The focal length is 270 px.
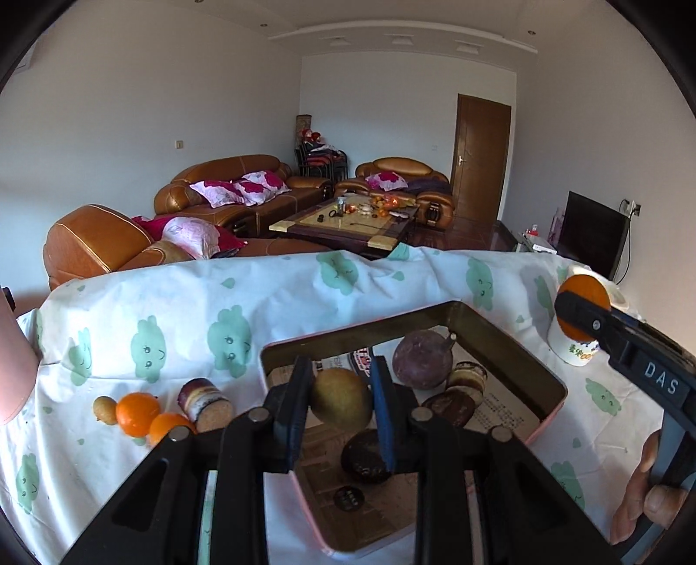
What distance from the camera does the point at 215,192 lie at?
6.560 feet

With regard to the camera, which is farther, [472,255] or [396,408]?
[472,255]

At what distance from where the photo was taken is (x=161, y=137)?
1772mm

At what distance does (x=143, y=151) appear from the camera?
1.655 metres

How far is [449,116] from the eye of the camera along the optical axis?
10.514 ft

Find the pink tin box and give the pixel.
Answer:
(540, 427)

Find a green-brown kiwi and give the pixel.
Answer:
[340, 404]

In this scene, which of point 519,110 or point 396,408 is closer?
point 396,408

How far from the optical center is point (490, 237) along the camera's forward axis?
128.62 inches

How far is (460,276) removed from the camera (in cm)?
28.8

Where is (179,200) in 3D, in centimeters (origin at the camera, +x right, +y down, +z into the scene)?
(-141.2, -84.8, 191.1)

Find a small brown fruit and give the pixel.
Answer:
(104,410)

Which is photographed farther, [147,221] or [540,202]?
[540,202]

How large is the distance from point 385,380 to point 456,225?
158.02 inches

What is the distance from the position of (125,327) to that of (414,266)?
1.034ft

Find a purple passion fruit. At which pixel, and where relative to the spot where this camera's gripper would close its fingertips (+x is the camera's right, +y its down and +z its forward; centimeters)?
(422, 358), offset (6.1, 1.1, 5.7)

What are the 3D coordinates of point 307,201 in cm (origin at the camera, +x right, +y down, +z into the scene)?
(-38.0, -110.4, 291.2)

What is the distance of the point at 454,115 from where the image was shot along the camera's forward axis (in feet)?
10.394

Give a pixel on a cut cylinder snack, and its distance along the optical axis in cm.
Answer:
[206, 399], 15.5 cm

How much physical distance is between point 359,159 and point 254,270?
435.2cm

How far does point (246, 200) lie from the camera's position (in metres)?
2.251

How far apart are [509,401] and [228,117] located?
11.704 feet
